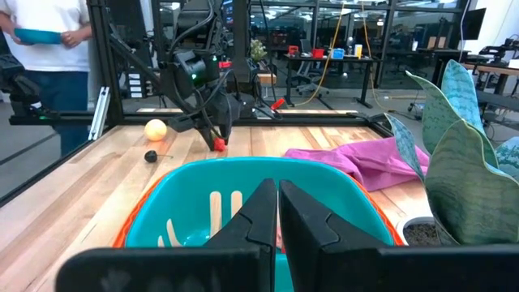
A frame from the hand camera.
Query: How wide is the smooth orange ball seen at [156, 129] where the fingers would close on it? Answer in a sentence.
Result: My estimate is 0.050 m.
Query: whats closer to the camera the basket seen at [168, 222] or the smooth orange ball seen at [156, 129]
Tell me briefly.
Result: The basket, I think.
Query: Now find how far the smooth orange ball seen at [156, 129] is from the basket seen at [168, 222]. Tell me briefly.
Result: Looks like 0.387 m.
